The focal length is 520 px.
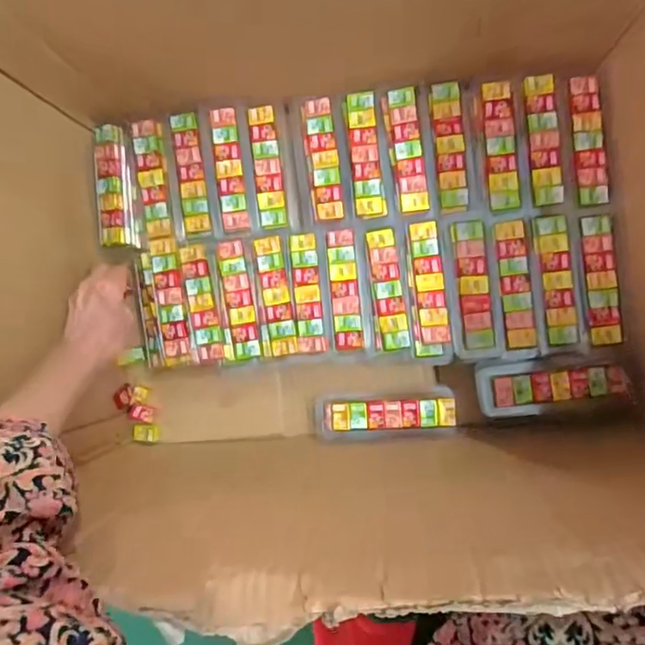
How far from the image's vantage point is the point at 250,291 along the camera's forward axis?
531 millimetres

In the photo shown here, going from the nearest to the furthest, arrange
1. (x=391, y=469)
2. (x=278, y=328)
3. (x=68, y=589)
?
(x=68, y=589) < (x=391, y=469) < (x=278, y=328)

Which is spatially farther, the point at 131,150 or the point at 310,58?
the point at 310,58

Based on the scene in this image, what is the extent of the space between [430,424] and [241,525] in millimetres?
212

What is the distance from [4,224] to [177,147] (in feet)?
0.594

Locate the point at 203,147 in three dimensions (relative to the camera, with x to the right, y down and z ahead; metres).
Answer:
(-0.121, -0.178, 0.534)

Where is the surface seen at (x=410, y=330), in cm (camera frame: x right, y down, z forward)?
(8.7, 0.8, 51.8)

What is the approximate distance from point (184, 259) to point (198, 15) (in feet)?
0.870

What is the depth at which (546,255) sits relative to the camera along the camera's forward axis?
493 mm

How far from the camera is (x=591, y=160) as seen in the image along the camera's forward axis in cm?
48.7

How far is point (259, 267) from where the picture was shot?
530 millimetres

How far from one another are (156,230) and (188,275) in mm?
60

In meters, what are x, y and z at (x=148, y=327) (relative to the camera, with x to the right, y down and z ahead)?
(-0.184, 0.005, 0.552)

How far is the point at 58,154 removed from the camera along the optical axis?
50.5 centimetres

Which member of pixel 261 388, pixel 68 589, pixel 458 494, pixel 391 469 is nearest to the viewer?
pixel 68 589

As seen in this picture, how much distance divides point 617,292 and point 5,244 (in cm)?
54.4

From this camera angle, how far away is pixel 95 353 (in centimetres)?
44.3

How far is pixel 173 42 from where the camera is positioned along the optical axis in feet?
1.850

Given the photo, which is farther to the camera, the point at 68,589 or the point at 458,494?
the point at 458,494

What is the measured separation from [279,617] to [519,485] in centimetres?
21.1

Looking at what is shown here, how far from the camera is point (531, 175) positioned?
0.497 meters

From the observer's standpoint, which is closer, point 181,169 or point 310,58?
point 181,169

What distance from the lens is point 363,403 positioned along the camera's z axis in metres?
0.520
